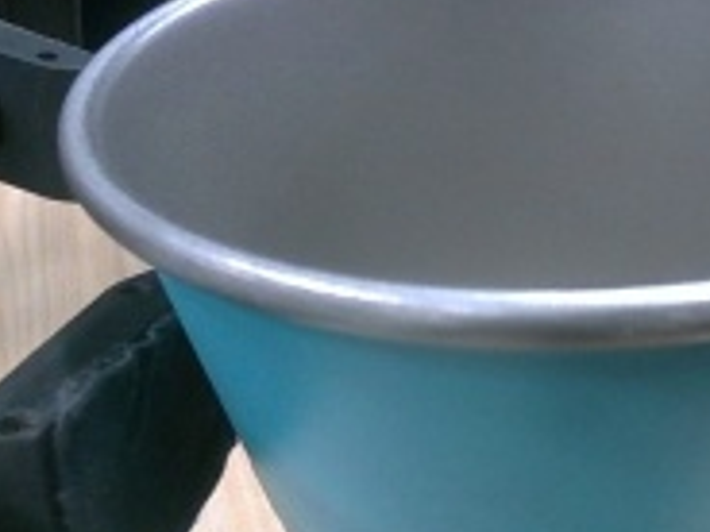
The point at <113, 499> is less than 4.6 centimetres from camera, true?
no
Find the depth of the point at <206, 406>.
roughly 9 centimetres
quick check: the point at <198, 402> or the point at <32, 271> closer to cam?
the point at <198, 402>
need distance the point at <133, 510> to the point at <32, 271>
roughly 21 centimetres
how far away is the point at <133, 510> from the camera in this shot
roughly 8 centimetres
